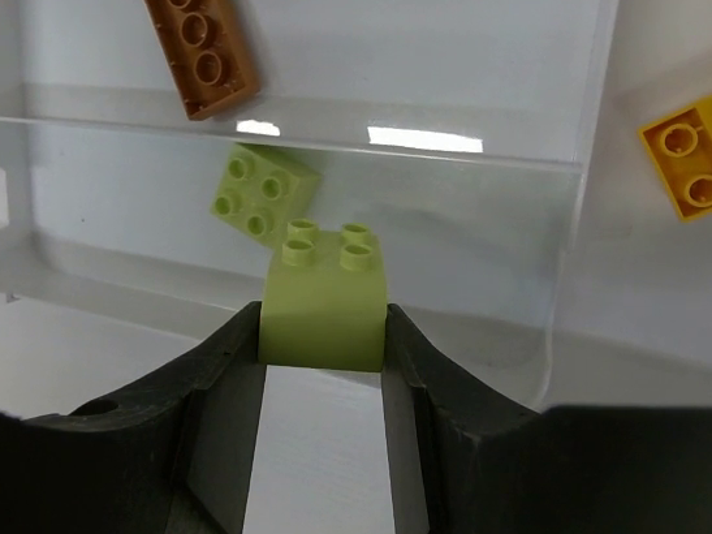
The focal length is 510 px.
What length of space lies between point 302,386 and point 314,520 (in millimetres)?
70

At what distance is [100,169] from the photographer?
0.242 m

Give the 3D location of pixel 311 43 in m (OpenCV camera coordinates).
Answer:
(-0.017, -0.087, 0.195)

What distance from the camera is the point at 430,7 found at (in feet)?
0.584

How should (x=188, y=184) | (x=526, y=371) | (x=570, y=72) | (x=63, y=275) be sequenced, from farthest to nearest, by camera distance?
(x=63, y=275) → (x=188, y=184) → (x=526, y=371) → (x=570, y=72)

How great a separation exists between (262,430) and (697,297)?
0.623 feet

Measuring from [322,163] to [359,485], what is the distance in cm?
14.6

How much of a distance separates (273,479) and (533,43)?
8.76 inches

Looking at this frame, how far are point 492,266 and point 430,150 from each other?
4.9 centimetres

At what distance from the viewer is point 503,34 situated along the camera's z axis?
0.566 feet

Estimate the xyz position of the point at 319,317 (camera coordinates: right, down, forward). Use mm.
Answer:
(-9, 12, 127)

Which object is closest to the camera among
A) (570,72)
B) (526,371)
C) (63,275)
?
(570,72)

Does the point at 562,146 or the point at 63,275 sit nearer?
the point at 562,146

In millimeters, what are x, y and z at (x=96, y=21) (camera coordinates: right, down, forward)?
(-118, -112, 225)

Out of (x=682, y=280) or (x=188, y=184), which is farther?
(x=188, y=184)

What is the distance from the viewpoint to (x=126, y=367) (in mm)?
270

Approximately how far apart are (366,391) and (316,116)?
118 millimetres

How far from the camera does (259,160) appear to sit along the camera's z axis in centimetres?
19.3

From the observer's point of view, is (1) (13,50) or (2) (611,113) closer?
(2) (611,113)

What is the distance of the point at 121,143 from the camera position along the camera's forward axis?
0.235m

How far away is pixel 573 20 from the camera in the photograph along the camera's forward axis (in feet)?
0.541

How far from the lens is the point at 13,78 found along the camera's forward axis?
0.242 m

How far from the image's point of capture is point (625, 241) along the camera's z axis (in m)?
0.177
